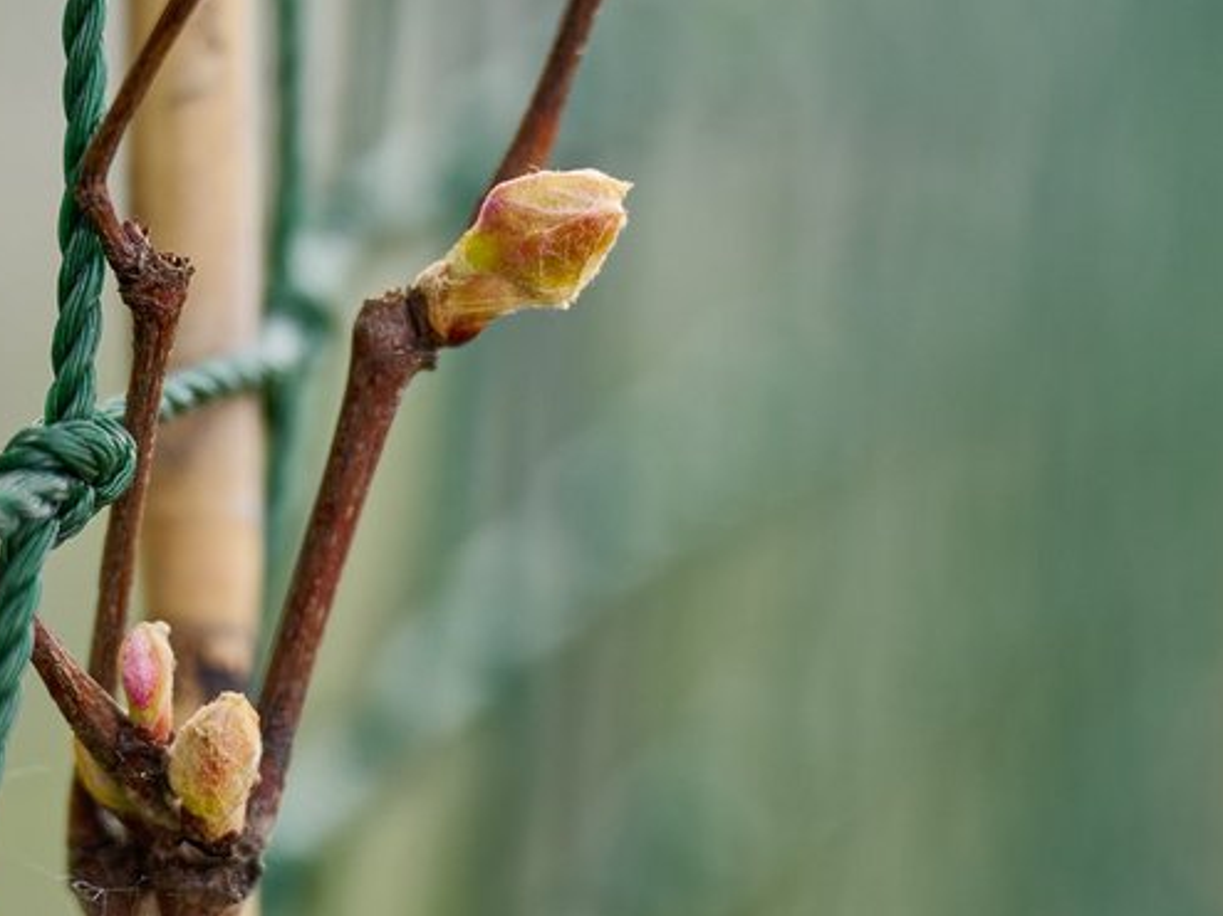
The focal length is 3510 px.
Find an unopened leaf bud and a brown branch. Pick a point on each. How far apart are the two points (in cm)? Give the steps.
Unopened leaf bud: at (523, 251), depth ≈ 20.2 cm
Brown branch: at (142, 298), depth ≈ 20.2 cm
Gap across the image ≈ 2.2 cm
Depth gap = 20.2 - 20.2 = 0.0 cm
Total distance = √(gap across the image² + depth gap²) = √(2.2² + 0.0²) = 2.2 cm
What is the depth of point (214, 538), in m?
0.226
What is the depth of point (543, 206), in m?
0.200
